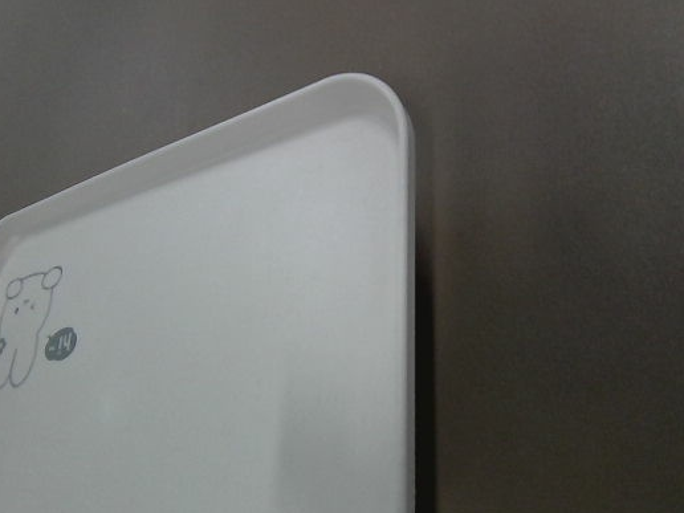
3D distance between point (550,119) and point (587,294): 2.7 inches.
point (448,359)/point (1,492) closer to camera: Point (448,359).
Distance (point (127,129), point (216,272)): 5.5 inches.
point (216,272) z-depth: 11.1 inches.
